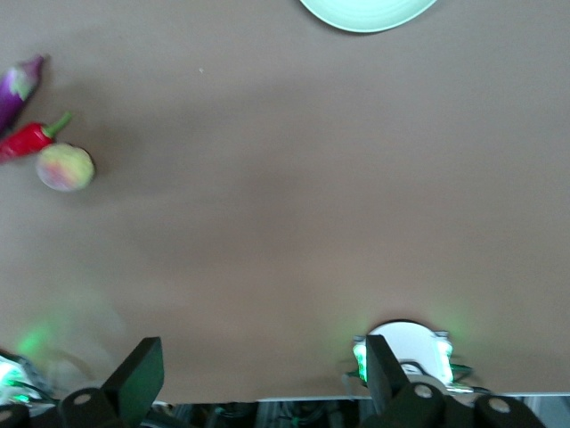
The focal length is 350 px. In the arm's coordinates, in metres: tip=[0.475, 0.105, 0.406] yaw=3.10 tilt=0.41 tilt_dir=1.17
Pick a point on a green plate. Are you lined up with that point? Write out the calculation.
Green plate: pixel (351, 15)
Where the gripper would land: (317, 127)
Offset right in the picture ≈ 0.039 m
Offset up in the picture ≈ 0.147 m
Picture right, in the arm's axes = (cos(yaw), sin(yaw)) = (cos(3.10), sin(3.10)) = (-0.999, 0.042)
Picture up, in the arm's axes = (-sin(yaw), cos(yaw)) = (-0.042, -0.999)
Move = offset right · picture right + offset up · picture up = 0.039 · (-0.999, 0.042) + 0.147 · (-0.042, -0.999) = (-0.045, -0.145) m
New position = tip + move = (0.475, 0.105) + (-0.045, -0.145) = (0.430, -0.040) m
Distance to move = √((-0.045)² + (-0.145)²) = 0.152 m
Lined up (within 0.02 m)? 0.152 ≥ 0.02, so no
